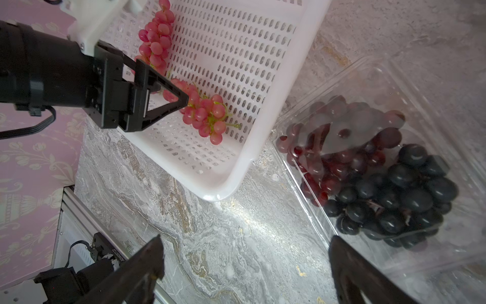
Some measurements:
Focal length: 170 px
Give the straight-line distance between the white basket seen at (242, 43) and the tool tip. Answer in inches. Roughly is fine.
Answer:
10 in
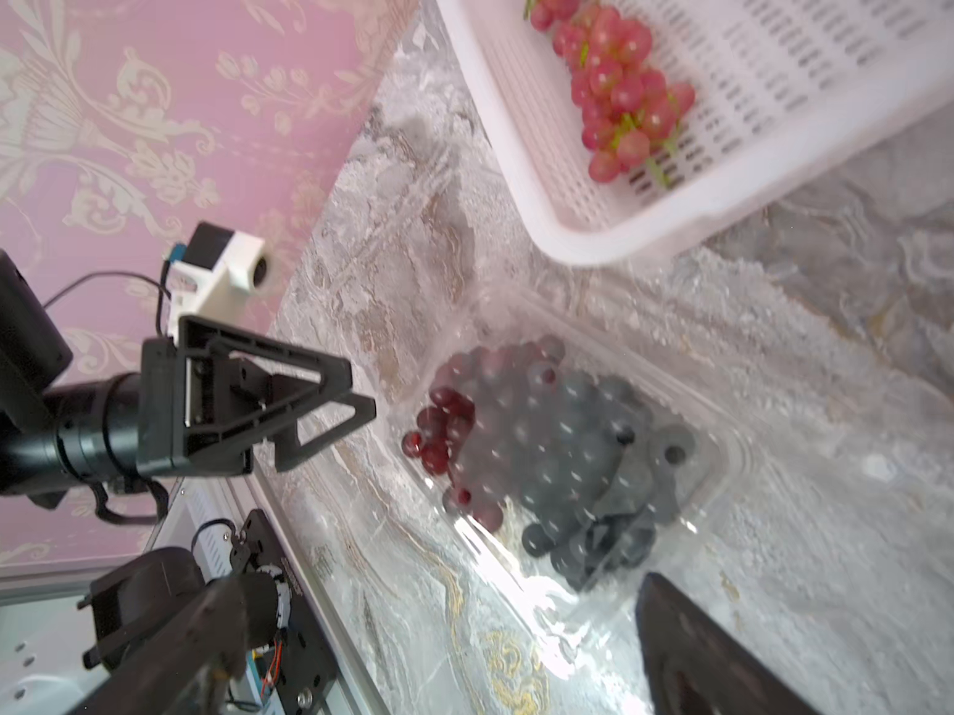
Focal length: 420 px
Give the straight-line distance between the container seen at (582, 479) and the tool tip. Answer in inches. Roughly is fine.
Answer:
5 in
